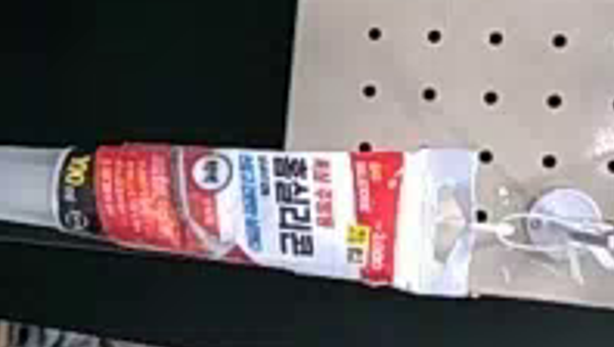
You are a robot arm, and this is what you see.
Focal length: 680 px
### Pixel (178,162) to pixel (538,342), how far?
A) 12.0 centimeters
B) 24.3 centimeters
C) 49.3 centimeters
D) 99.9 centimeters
B

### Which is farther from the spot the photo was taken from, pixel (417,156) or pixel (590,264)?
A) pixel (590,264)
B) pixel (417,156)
A

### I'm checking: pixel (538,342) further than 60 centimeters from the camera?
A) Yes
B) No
B

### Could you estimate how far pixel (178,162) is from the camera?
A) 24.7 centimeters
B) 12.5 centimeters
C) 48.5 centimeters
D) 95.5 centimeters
A

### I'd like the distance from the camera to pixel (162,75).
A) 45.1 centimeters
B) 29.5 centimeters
A

